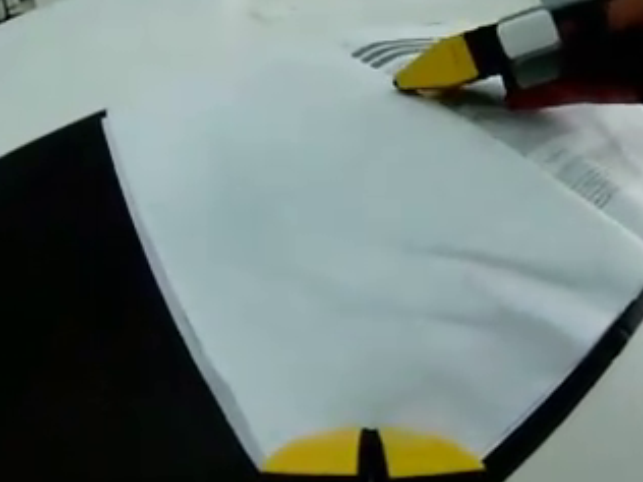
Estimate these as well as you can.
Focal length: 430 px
depth of the spot at 51,383: 0.133 m
lens-to-spot at 377,110 distance: 0.250 m
the spot at 430,165 range from camera: 0.209 m
measured distance the spot at 141,228 to the spot at 377,110: 0.152 m
the spot at 127,84 farther than the spot at 35,149 by: 0.061 m
point-to-point distance the spot at 51,383–the spot at 322,405: 0.103 m
